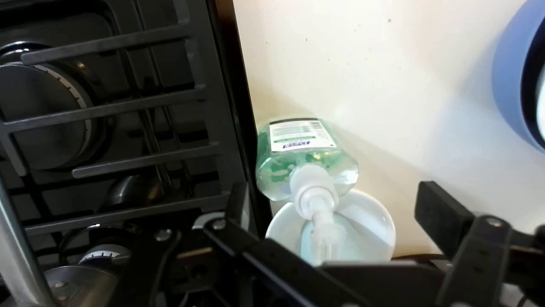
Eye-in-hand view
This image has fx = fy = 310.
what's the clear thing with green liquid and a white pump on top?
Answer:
a pump bottle
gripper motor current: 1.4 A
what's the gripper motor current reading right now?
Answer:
the gripper motor current is 1.4 A.
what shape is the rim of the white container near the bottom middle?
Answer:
its rim is round.
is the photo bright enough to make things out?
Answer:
yes, well lit
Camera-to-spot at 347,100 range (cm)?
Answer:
I'd estimate 30.3 cm.
